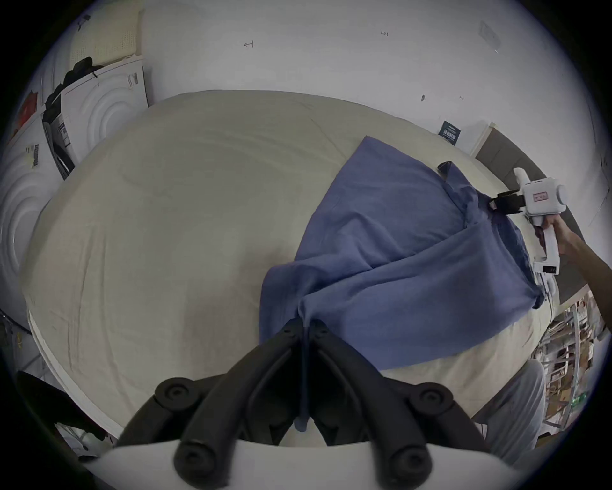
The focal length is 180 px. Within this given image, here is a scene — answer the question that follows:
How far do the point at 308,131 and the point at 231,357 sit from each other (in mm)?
390

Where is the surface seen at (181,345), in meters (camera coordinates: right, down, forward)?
(-0.097, 0.077, 0.105)

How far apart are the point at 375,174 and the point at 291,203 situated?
0.517 feet

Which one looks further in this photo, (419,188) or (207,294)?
(419,188)

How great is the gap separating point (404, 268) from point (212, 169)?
27.2cm

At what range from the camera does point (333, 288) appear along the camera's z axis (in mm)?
146

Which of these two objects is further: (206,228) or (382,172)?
(382,172)

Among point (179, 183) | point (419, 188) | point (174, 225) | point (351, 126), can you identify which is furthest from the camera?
point (351, 126)

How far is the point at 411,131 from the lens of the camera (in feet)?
1.87

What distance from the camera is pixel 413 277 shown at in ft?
0.56

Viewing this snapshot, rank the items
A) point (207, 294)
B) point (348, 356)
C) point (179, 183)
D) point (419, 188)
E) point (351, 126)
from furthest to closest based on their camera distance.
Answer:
point (351, 126)
point (419, 188)
point (179, 183)
point (207, 294)
point (348, 356)

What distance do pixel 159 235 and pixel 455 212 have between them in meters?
0.44

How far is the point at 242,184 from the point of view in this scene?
8.09 inches

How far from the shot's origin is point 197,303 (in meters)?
0.13

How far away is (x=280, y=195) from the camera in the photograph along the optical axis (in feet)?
0.67

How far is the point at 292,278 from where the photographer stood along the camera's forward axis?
0.475ft

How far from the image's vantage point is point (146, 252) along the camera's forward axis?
13.7 cm

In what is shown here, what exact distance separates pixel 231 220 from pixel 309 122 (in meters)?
0.34

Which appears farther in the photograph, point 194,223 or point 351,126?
point 351,126

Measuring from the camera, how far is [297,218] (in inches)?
7.41

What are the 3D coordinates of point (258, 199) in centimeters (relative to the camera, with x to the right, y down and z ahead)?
(-5.4, -5.2, 19.5)

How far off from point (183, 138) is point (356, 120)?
1.562 feet

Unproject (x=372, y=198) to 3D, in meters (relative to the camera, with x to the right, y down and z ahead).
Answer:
(0.088, -0.063, 0.227)
